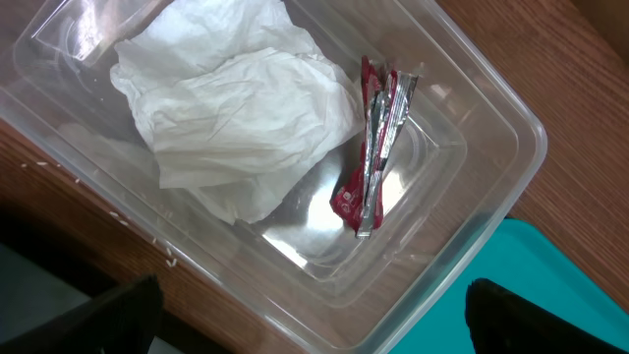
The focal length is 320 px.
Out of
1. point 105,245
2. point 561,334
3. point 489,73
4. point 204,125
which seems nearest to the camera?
point 561,334

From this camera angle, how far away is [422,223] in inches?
11.30

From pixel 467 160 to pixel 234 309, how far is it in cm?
24.4

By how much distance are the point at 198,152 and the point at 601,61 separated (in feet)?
1.244

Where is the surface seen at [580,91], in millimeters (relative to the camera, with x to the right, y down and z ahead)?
(255, -83, 305)

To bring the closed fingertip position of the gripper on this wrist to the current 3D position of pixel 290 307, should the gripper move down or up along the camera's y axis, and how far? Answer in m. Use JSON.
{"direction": "down", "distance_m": 0.078}

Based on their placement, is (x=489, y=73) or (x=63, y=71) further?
(x=63, y=71)

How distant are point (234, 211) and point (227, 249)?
0.137 ft

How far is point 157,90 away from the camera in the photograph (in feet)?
0.726

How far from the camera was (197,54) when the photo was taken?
23.6cm

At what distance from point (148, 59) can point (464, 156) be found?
269 millimetres

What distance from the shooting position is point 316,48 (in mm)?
242

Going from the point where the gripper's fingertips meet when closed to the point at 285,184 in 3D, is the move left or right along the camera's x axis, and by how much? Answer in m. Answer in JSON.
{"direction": "left", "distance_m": 0.022}

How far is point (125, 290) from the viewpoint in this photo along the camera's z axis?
7.8 cm

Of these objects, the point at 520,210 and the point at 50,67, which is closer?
the point at 50,67

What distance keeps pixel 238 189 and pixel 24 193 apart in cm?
16.5

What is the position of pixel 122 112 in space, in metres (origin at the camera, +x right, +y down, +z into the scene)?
(-0.149, -0.050, 0.243)

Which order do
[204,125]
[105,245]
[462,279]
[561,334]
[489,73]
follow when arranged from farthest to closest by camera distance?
[462,279] > [105,245] > [204,125] > [489,73] > [561,334]

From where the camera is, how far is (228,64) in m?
0.225

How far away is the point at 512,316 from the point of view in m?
0.074

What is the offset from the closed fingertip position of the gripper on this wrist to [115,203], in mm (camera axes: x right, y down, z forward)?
(-96, -22, 58)

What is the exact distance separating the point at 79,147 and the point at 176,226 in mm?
89

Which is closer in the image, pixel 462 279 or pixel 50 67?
pixel 50 67

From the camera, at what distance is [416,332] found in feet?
0.968

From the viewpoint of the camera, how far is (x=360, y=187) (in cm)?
23.7

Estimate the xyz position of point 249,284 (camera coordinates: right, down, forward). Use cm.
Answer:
(-5.5, 8.6, 25.9)

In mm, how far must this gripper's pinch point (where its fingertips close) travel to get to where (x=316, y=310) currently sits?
201
